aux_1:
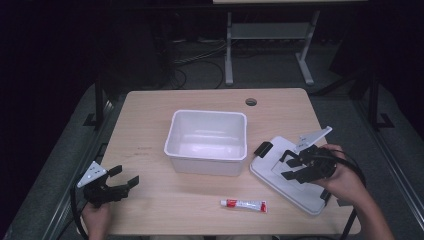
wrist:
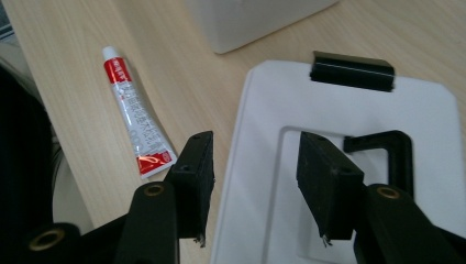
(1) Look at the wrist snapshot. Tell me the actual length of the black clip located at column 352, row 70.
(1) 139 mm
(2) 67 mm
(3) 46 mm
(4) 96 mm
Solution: (2)
